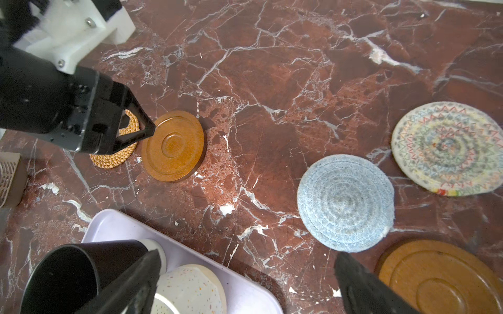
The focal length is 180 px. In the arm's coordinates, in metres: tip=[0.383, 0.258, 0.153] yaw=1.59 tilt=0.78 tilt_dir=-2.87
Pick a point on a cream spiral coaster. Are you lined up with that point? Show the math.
Cream spiral coaster: at (446, 139)
Spot straight below the gripper: (269, 232)
Error right in the picture ≈ 0.208 m
Error up in the picture ≈ 0.096 m
Picture right, in the arm's axes = (cos(yaw), sin(yaw)) = (cos(1.59), sin(1.59)) = (-0.019, 1.000)
Picture up, in the arm's axes = (-sin(yaw), cos(yaw)) = (-1.000, -0.019)
Move = error right × picture right + error up × picture up = 0.208 × (-0.019, 1.000) + 0.096 × (-1.000, -0.019) = (-0.100, 0.206) m
New position = tip + move = (0.383, 0.258) + (-0.100, 0.206) = (0.283, 0.464) m
Distance to move = √((-0.100)² + 0.206²) = 0.229 m
Lined up (within 0.02 m)? 0.229 ≥ 0.02, so no
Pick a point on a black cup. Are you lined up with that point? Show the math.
Black cup: at (76, 270)
Spot straight below the gripper: (269, 232)
Error right in the picture ≈ -0.203 m
Error up in the picture ≈ -0.033 m
Picture right, in the arm's axes = (cos(yaw), sin(yaw)) = (cos(1.59), sin(1.59)) = (-0.019, 1.000)
Picture up, in the arm's axes = (-sin(yaw), cos(yaw)) = (-1.000, -0.019)
Move = error right × picture right + error up × picture up = -0.203 × (-0.019, 1.000) + (-0.033) × (-1.000, -0.019) = (0.037, -0.202) m
New position = tip + move = (0.383, 0.258) + (0.037, -0.202) = (0.420, 0.056) m
Distance to move = √(0.037² + (-0.202)²) = 0.205 m
Lined up (within 0.02 m)? 0.205 ≥ 0.02, so no
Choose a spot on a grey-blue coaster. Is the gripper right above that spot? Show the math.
Grey-blue coaster: at (346, 191)
Spot straight below the gripper: (269, 232)
Error right in the picture ≈ 0.095 m
Error up in the picture ≈ 0.044 m
Picture right, in the arm's axes = (cos(yaw), sin(yaw)) = (cos(1.59), sin(1.59)) = (-0.019, 1.000)
Picture up, in the arm's axes = (-sin(yaw), cos(yaw)) = (-1.000, -0.019)
Move = error right × picture right + error up × picture up = 0.095 × (-0.019, 1.000) + 0.044 × (-1.000, -0.019) = (-0.046, 0.094) m
New position = tip + move = (0.383, 0.258) + (-0.046, 0.094) = (0.337, 0.352) m
Distance to move = √((-0.046)² + 0.094²) = 0.105 m
Lined up (within 0.02 m)? 0.105 ≥ 0.02, so no
